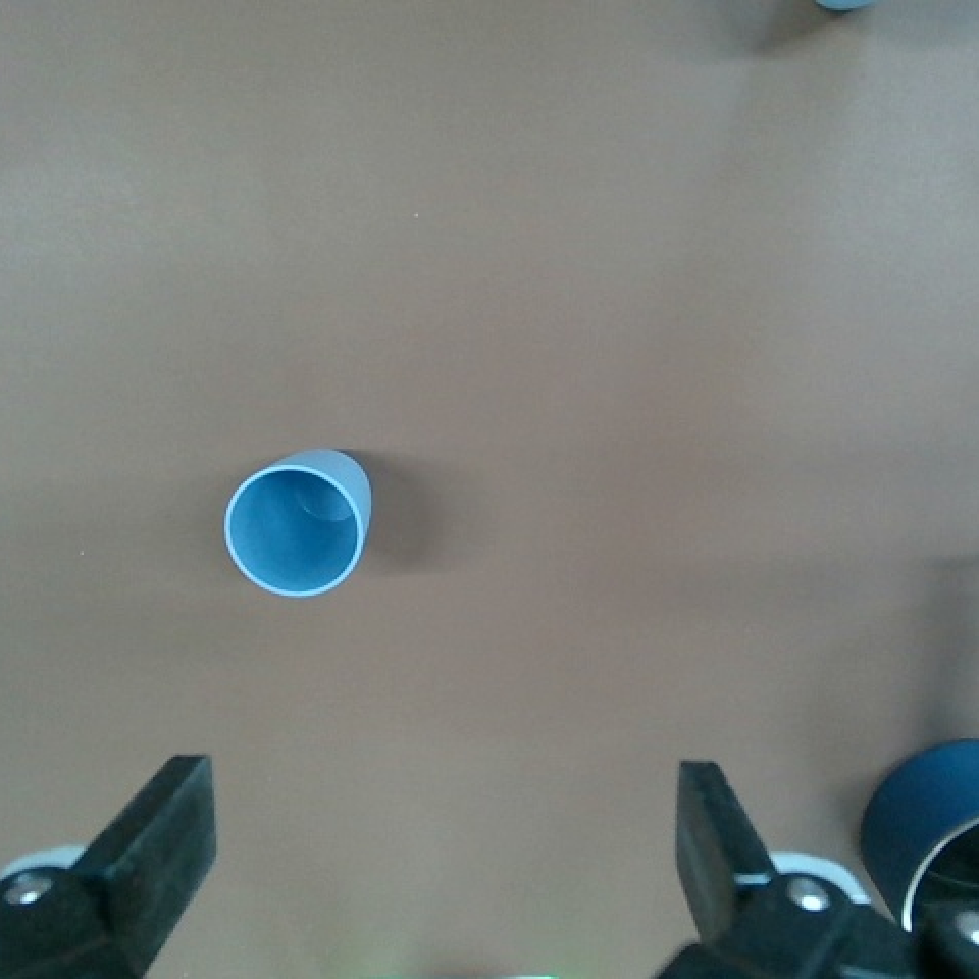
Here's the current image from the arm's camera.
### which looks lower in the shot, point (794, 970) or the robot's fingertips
point (794, 970)

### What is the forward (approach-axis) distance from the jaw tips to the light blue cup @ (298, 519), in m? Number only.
0.381

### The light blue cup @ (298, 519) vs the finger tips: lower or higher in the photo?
higher

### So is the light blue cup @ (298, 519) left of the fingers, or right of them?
left

